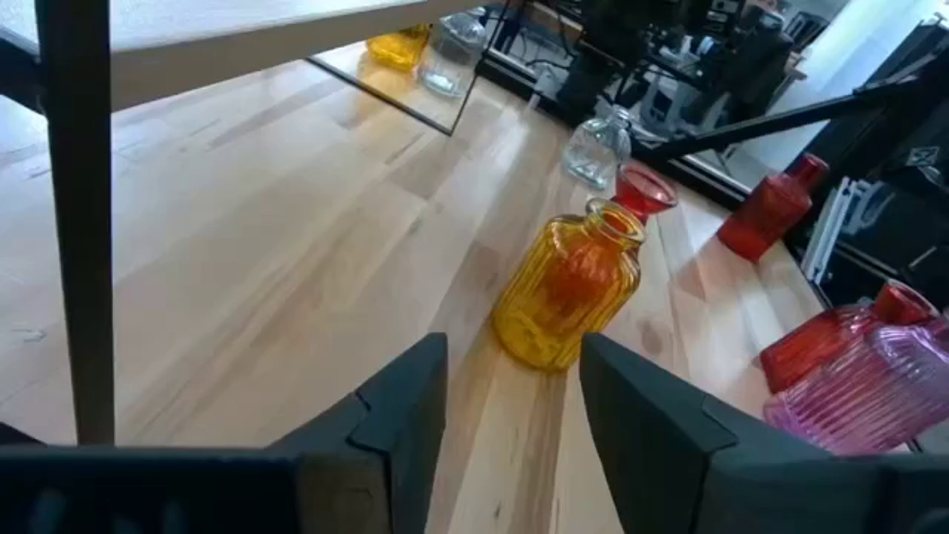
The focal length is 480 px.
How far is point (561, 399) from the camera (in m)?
0.274
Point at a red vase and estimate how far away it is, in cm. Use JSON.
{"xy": [811, 346], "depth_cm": 36.1}
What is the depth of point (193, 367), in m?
0.199
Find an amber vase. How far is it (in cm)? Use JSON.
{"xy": [574, 282], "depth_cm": 24.9}
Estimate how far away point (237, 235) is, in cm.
26.4
